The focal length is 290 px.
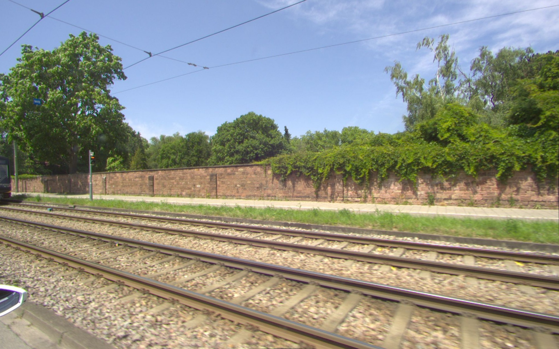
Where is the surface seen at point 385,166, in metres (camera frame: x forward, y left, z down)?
(13.05, -4.84, -0.58)

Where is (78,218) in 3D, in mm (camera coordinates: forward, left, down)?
(11717, 8244, 1540)

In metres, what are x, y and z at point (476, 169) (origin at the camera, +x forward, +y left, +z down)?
(11.34, -7.80, -0.41)

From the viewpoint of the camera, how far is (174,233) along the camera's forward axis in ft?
28.1

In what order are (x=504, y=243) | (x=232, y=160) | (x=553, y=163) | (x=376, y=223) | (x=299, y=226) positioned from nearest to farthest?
(x=504, y=243), (x=376, y=223), (x=299, y=226), (x=553, y=163), (x=232, y=160)

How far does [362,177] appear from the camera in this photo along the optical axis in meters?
13.8

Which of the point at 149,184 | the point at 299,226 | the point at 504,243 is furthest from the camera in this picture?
the point at 149,184

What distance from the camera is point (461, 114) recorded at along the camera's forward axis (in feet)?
40.5

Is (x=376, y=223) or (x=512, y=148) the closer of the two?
(x=376, y=223)

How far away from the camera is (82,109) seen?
29.7 m

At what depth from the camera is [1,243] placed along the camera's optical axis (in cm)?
741

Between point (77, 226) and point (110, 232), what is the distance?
198 centimetres

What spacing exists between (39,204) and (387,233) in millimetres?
21049

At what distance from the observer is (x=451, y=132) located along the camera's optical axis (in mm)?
12192

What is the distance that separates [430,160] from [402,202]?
2121mm

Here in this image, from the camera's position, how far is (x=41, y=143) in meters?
27.7

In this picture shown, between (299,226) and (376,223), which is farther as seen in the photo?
(299,226)

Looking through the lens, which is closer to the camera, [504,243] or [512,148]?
[504,243]

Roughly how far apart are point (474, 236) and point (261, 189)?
467 inches

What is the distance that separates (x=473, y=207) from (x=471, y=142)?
2.55 metres

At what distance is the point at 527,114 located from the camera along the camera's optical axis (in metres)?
10.7

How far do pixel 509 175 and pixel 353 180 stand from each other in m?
6.08

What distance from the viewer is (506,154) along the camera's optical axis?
430 inches
